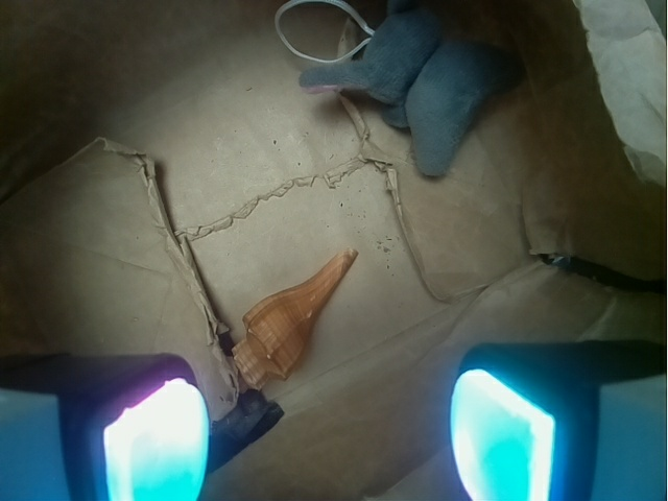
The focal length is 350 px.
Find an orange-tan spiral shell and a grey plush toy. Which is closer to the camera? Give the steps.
Orange-tan spiral shell: at (290, 320), depth: about 16.4 cm
Grey plush toy: at (428, 74), depth: about 13.7 cm
Compare the depths: 13.7 < 16.4
Answer: grey plush toy
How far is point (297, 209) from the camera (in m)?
0.179
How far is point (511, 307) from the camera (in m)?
0.174
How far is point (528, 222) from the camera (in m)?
0.175
